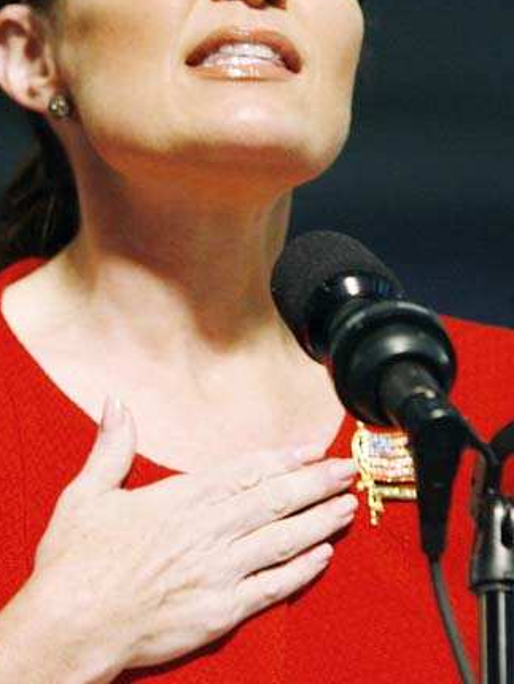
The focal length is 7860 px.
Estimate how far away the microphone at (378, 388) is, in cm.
287.2
